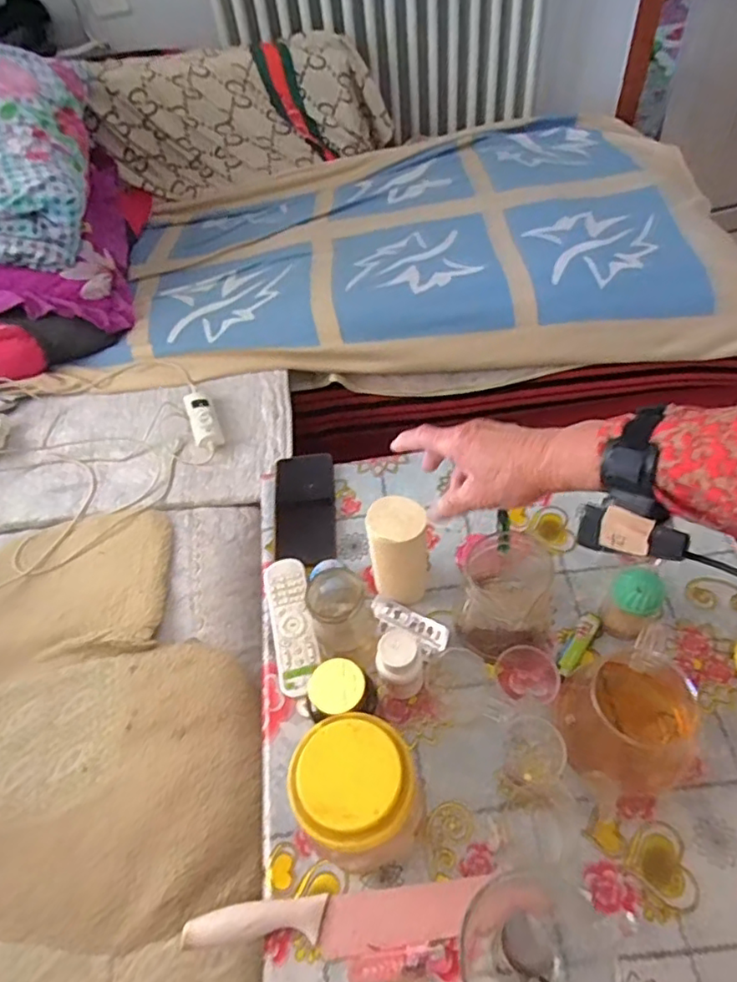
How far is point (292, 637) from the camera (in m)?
0.643
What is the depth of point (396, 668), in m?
0.565
